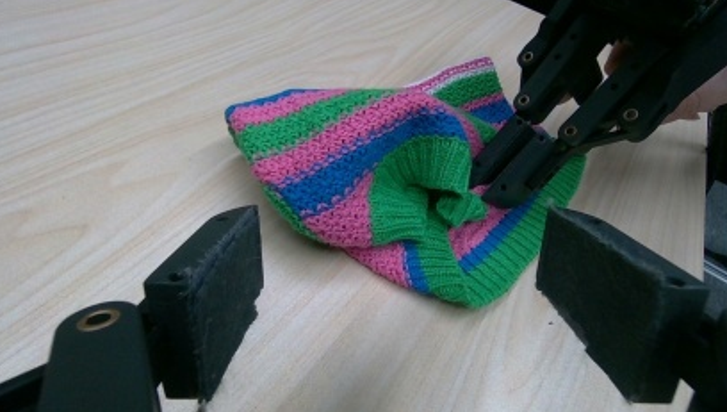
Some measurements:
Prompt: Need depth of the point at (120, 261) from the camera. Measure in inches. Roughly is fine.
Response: 6 in

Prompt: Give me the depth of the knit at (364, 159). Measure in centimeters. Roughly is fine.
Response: 16 cm

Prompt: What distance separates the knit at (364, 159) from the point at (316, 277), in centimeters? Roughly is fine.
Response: 5 cm

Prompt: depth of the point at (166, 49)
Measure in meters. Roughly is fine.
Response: 0.25 m

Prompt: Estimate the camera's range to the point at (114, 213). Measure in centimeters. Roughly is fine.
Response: 16 cm

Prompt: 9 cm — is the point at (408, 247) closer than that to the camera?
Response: no

